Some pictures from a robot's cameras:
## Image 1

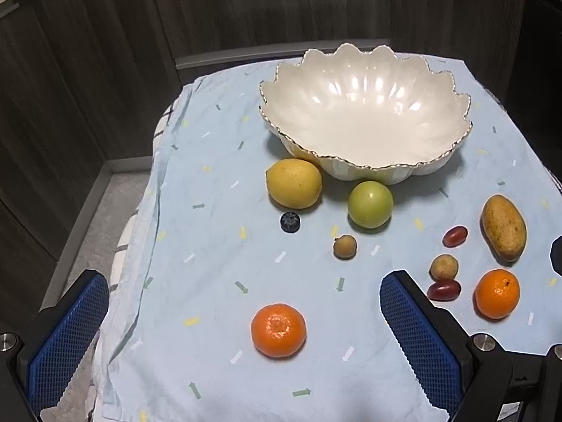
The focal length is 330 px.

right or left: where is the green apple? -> right
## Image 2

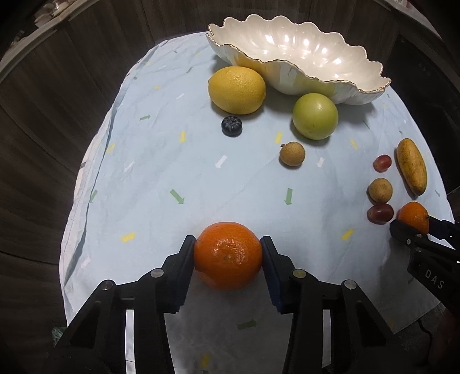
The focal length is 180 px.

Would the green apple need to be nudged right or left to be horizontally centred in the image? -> left
